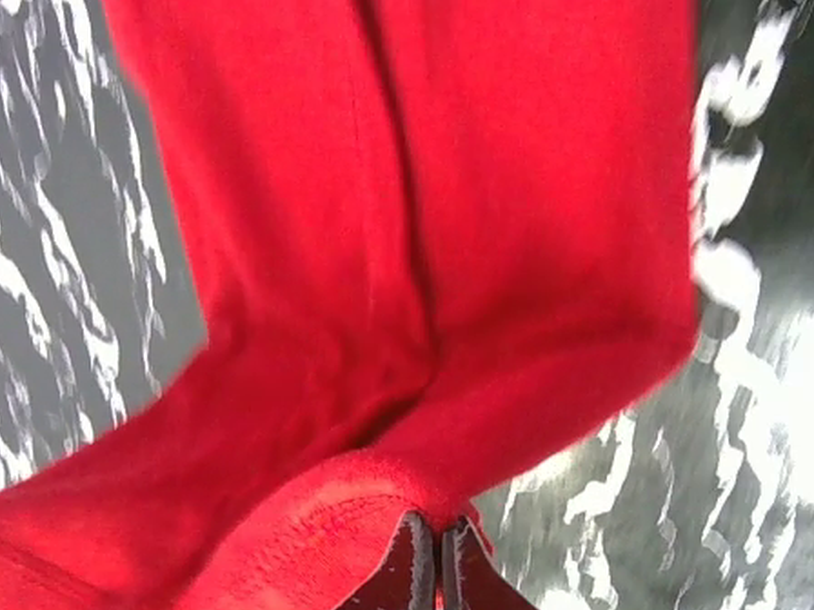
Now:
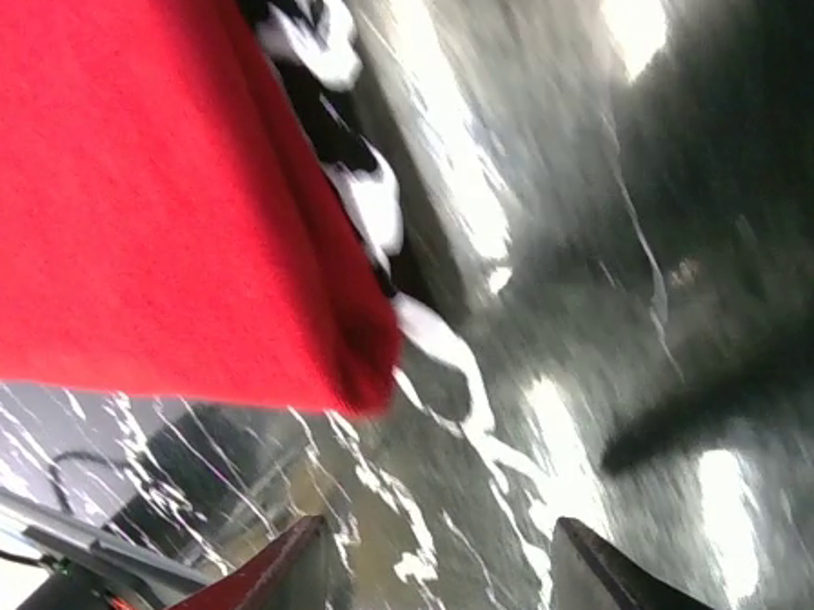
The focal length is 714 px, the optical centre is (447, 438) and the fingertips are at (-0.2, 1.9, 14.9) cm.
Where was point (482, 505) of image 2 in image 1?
[697, 423]
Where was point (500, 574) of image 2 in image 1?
[683, 491]
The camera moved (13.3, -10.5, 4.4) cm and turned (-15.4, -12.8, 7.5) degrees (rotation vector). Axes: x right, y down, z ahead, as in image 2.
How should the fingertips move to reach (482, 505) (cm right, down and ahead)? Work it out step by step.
Match in image 1: (697, 423)
Lens distortion: small
Without the rotation = (697, 423) rotated by (15.4, 12.8, -7.5) degrees = (896, 160)
Shift in x = 896 - 482 = 414 px
Pixels from centre = 896 - 447 = 449 px
Depth = (focal length * move right - pixels from centre * move ahead) / shift = (714 * 13.3 - 449 * 4.4) / 414 = (9496.2 - 1975.6) / 414 = 7520.6 / 414 = 18.2 cm
Right of the camera = (x - centre x) * depth / focal length = (482 - 447) * 18.2 / 714 = 0.9 cm
Down from the camera = (y - centre y) * depth / focal length = (505 - 438) * 18.2 / 714 = 1.7 cm
From the fingertips = (right, down, depth) - fingertips = (0.9, 1.7, 18.2) - (-0.2, 1.9, 14.9) = (1.1, -0.2, 3.3) cm
Between the fingers? no
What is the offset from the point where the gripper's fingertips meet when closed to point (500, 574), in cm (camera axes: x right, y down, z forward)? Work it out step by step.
Match in image 1: (683, 491)
Lens distortion: small
Without the rotation = (683, 491) rotated by (15.4, 12.8, -7.5) degrees = (879, 244)
Shift in x = 879 - 500 = 379 px
Pixels from centre = 879 - 447 = 432 px
Depth = (focal length * move right - pixels from centre * move ahead) / shift = (714 * 13.3 - 432 * 4.4) / 379 = (9496.2 - 1900.8) / 379 = 7595.4 / 379 = 20.0 cm
Right of the camera = (x - centre x) * depth / focal length = (500 - 447) * 20.0 / 714 = 1.5 cm
Down from the camera = (y - centre y) * depth / focal length = (574 - 438) * 20.0 / 714 = 3.8 cm
From the fingertips = (right, down, depth) - fingertips = (1.5, 3.8, 20.0) - (-0.2, 1.9, 14.9) = (1.7, 1.9, 5.1) cm
Between the fingers? no
